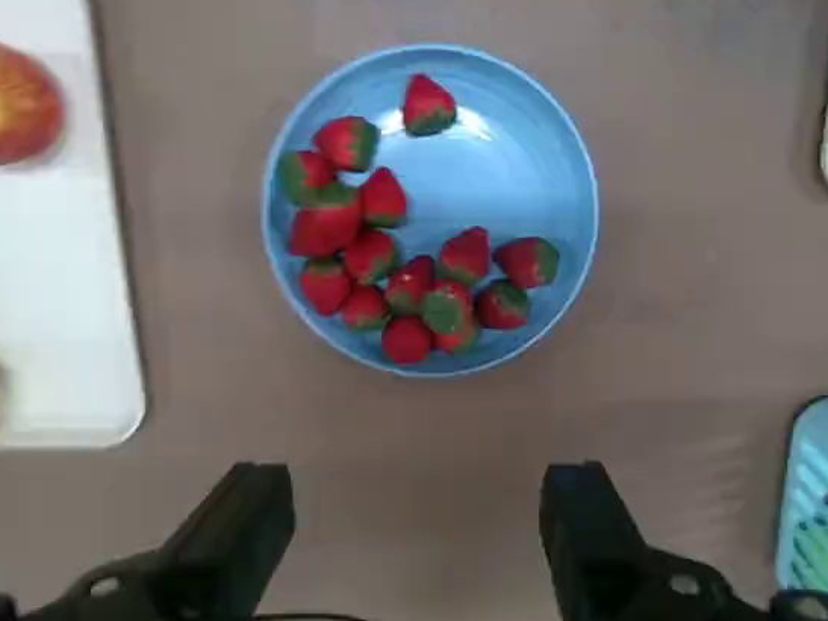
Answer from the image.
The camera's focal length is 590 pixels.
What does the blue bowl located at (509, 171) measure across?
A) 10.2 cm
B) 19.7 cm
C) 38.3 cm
B)
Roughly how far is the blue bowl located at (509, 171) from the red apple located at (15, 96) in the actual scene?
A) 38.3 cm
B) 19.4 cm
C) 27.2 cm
C)
